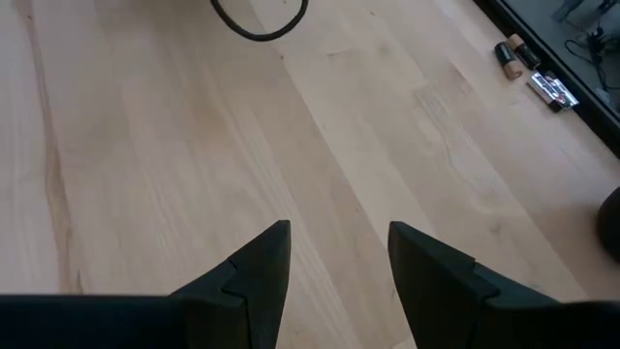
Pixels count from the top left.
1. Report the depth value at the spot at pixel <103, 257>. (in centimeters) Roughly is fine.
19 cm
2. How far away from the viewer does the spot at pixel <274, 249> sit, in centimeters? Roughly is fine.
8 cm
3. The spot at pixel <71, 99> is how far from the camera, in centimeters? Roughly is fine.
23 cm
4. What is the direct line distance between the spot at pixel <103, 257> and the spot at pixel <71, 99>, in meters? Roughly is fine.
0.13 m
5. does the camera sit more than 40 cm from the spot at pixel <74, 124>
no
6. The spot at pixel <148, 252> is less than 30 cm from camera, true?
yes
